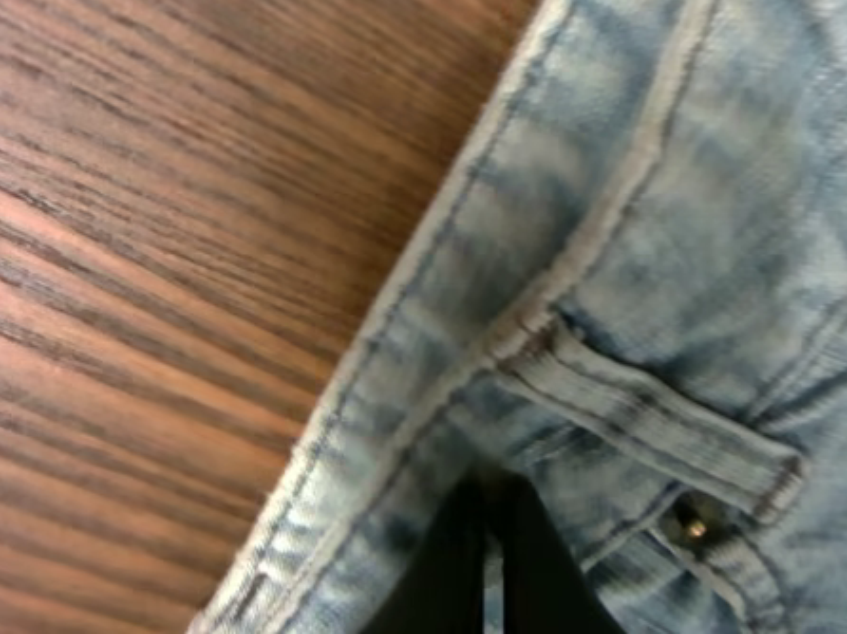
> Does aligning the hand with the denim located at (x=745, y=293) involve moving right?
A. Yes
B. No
A. Yes
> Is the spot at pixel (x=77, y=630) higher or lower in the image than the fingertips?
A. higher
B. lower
B. lower
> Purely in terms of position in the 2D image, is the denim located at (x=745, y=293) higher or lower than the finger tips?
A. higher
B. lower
A. higher
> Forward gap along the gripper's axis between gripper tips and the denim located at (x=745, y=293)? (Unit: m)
0.014 meters.
